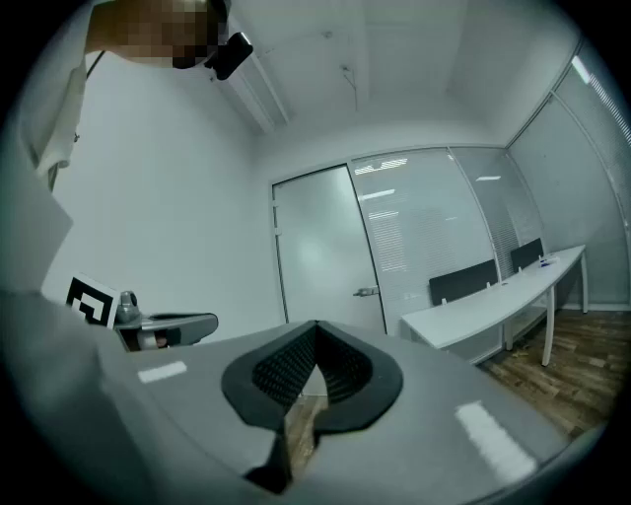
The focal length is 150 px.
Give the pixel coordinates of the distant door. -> (320,248)
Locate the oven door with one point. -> Oven door not visible.
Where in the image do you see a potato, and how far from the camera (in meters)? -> Not found.
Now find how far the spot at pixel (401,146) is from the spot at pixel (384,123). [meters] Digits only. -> 0.45
